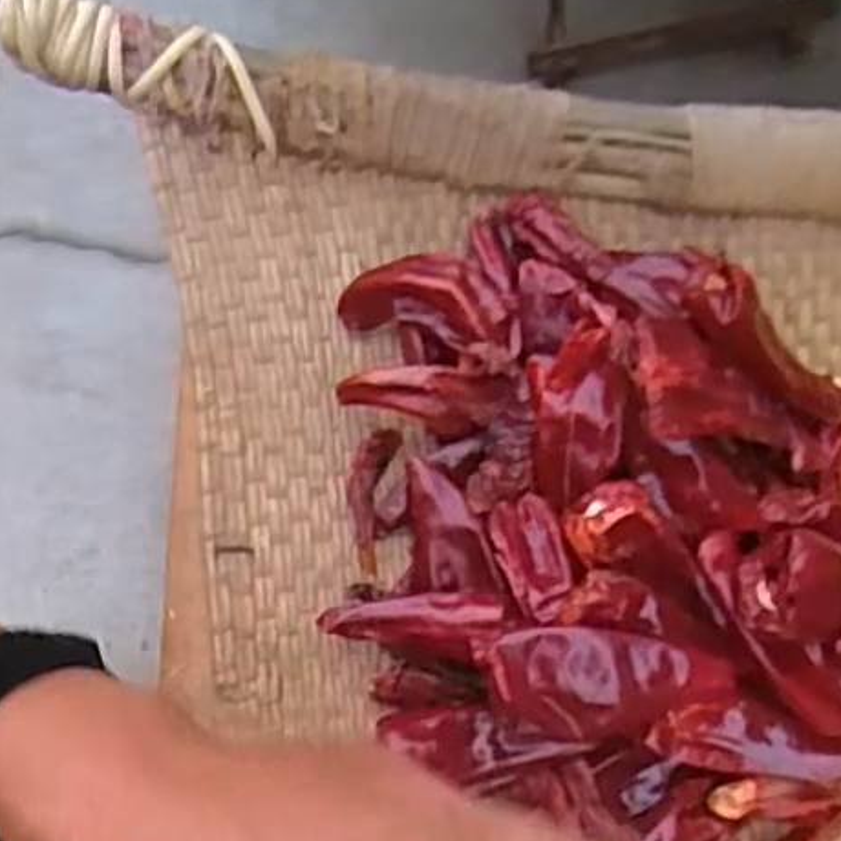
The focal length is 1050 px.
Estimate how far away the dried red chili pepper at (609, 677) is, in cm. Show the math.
Edge pixels: (488, 680), (735, 689)
Actual size ~ 8.8 cm
Size in the image = sqrt((735 - 488)**2 + (689 - 680)**2) = 247 px
Distance = focal length * actual size / size in the image = 1050 * 8.8 / 247 = 37.4 cm
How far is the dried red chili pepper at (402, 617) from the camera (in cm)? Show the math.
Edge pixels: (319, 619), (508, 619)
Actual size ~ 7.0 cm
Size in the image = 508 - 319 = 189 px
Distance = focal length * actual size / size in the image = 1050 * 7.0 / 189 = 38.9 cm
